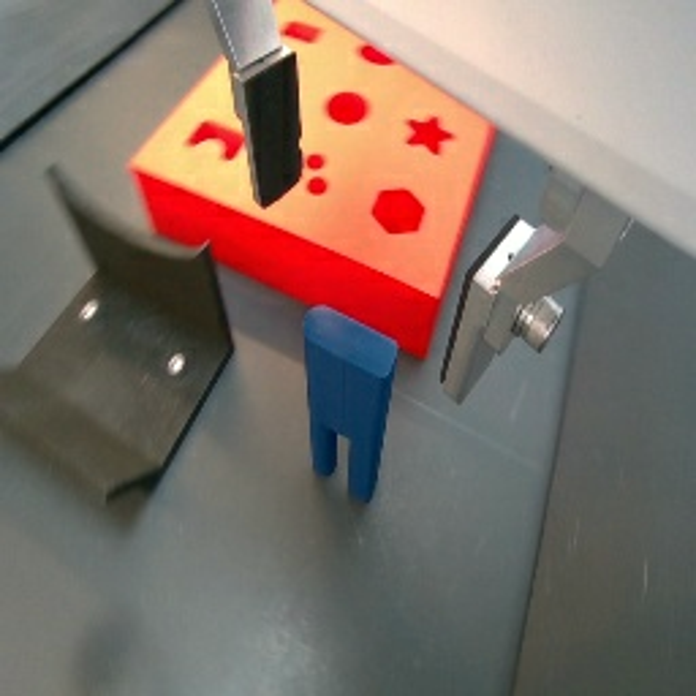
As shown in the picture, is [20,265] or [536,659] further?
[20,265]

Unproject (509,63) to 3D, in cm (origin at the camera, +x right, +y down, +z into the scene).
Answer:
(2.7, -3.4, 6.7)

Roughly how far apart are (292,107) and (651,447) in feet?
0.69

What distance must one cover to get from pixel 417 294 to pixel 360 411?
0.09 meters

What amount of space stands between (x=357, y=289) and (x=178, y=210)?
0.464 ft

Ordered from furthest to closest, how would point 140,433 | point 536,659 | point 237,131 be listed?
point 237,131, point 140,433, point 536,659

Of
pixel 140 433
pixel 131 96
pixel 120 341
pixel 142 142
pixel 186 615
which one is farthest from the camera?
pixel 131 96

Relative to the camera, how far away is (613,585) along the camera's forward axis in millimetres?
190

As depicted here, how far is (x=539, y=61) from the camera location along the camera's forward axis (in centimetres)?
6.4

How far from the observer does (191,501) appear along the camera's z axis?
24.4 cm

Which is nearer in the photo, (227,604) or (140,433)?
(227,604)

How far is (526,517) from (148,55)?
0.50 metres

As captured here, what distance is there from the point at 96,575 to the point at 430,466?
0.628ft

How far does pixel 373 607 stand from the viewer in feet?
0.72

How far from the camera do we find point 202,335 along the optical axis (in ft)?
0.94

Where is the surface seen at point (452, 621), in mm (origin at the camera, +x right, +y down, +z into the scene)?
(58, 106, 217)

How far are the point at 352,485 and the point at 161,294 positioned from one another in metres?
0.16

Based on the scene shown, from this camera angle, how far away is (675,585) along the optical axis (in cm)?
17.4

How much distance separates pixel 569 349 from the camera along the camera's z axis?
29.3 centimetres

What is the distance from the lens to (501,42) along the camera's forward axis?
0.07m

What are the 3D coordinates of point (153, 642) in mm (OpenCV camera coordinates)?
(-94, 112, 212)

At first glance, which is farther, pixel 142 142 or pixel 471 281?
pixel 142 142

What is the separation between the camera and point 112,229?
0.26 metres
